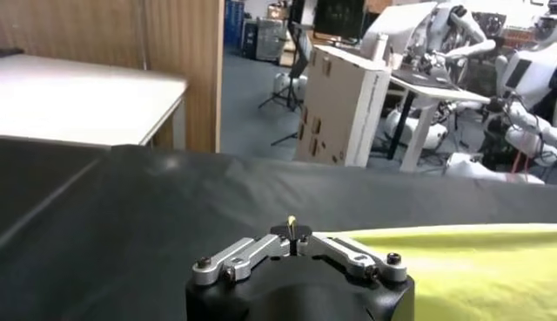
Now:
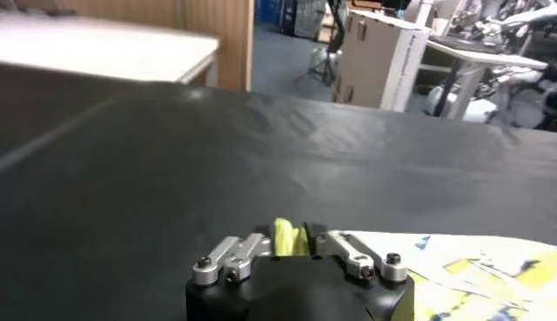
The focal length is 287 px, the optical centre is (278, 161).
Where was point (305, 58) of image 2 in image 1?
[269, 82]
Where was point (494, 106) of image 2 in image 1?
[445, 128]
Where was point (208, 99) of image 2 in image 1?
[185, 168]
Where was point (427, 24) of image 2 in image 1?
[384, 58]
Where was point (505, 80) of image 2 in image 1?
[453, 108]
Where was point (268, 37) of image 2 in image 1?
[231, 61]
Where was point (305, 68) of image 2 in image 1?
[268, 93]
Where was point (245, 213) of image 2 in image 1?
out of view
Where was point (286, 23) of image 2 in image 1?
[248, 46]
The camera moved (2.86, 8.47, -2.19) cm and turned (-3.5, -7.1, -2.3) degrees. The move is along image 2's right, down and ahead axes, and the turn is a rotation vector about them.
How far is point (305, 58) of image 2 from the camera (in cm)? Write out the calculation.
In image 1: (269, 82)
Lens distortion: small
With the camera's turn undone = (269, 82) rotated by (3.5, 7.1, 2.3) degrees = (308, 63)
Disparity in y = 63 - 58 = 5 px, too small to triangulate
Depth ≈ 436.4 cm
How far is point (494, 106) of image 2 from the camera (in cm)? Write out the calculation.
In image 1: (445, 128)
Lens distortion: small
With the camera's turn undone = (445, 128) rotated by (3.5, 7.1, 2.3) degrees = (500, 115)
Disparity in y = 115 - 106 = 9 px, too small to triangulate
Depth ≈ 248.8 cm
